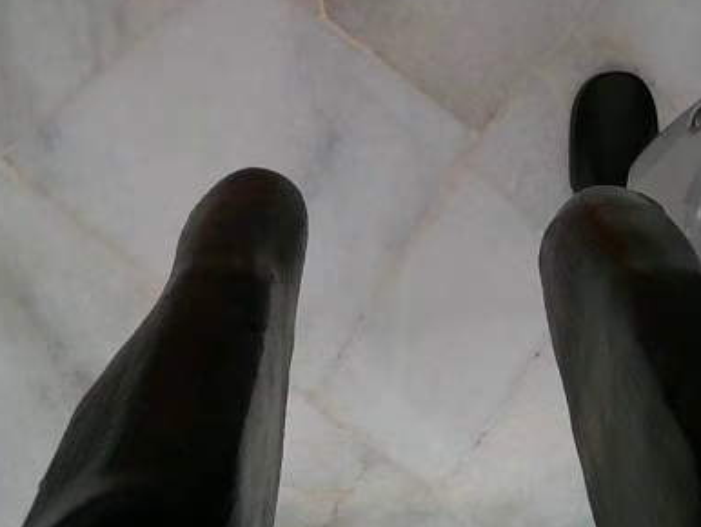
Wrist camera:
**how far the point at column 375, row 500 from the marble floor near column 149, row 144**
approx. 39.5 centimetres

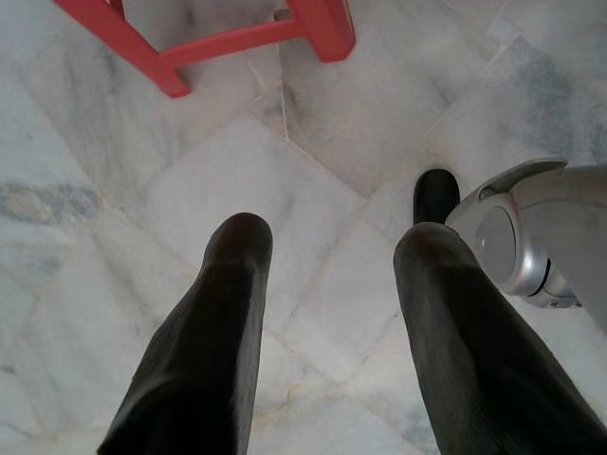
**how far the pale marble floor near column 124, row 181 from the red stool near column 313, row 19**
approx. 44.6 centimetres

